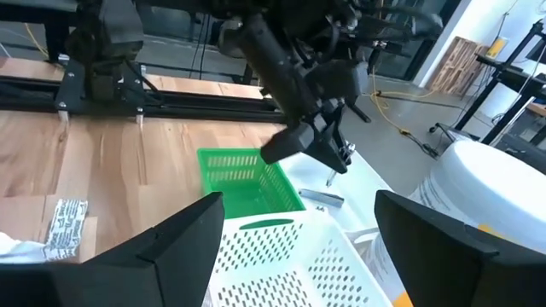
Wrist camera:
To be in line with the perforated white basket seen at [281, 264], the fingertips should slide 0.5 centimetres to the left.
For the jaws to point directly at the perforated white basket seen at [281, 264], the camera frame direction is down.
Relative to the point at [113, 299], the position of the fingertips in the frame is higher.
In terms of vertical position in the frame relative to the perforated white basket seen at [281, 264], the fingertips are further up.
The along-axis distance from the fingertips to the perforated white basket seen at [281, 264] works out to 17.0 centimetres.
